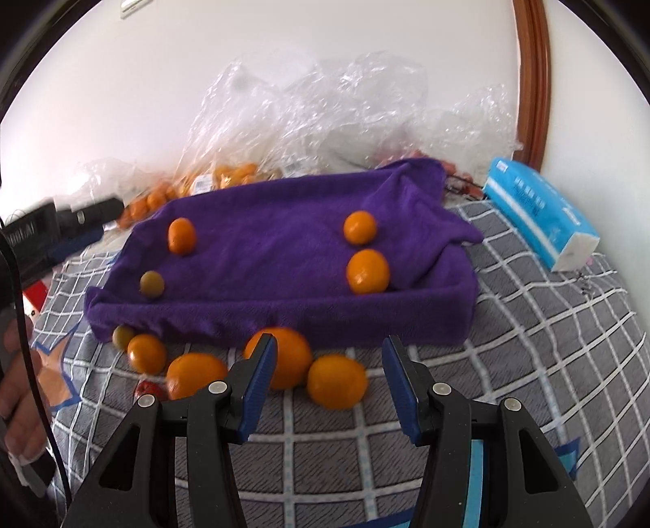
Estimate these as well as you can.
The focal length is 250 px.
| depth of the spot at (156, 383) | 14.6 cm |
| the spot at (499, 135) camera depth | 29.2 cm |
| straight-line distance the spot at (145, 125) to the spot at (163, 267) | 37.6 cm |
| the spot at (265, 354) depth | 9.7 cm |
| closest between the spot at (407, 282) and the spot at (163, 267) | The spot at (407, 282) |
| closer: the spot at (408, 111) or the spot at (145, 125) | The spot at (408, 111) |
